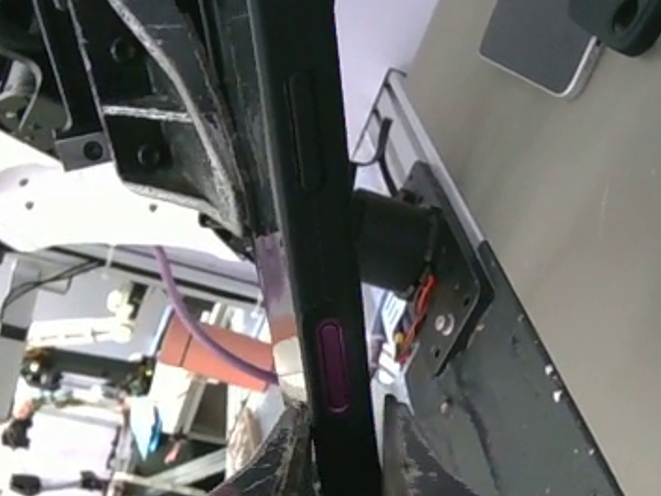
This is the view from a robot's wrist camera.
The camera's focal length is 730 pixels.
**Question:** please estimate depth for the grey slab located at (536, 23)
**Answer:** That's 17.7 in.

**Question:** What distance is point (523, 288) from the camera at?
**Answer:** 15.4 in or so.

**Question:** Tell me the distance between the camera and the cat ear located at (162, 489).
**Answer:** I can't find the cat ear in this picture.

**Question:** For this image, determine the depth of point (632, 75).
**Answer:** I'd estimate 13.8 in.

